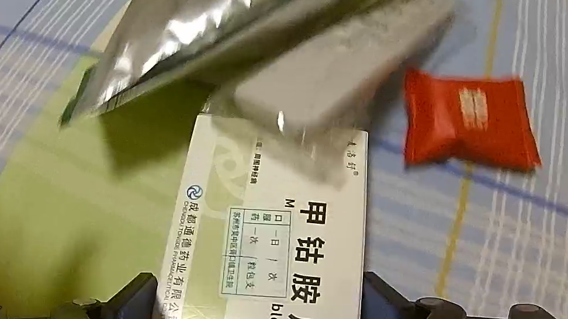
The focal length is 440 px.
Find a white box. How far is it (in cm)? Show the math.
Pixel: (270, 257)
Endpoints: (164, 258), (362, 274)
Size in the image = sqrt((362 - 164)^2 + (274 - 258)^2) = 199 px
Actual size: about 6.1 cm
Distance = focal length * actual size / size in the image = 440 * 6.1 / 199 = 13.5 cm
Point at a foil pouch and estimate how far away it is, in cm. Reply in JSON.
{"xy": [235, 6], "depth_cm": 16.6}
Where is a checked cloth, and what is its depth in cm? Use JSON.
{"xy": [54, 216], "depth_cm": 18.9}
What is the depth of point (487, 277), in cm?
16.3
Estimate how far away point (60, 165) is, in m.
0.201
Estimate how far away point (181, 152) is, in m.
0.199
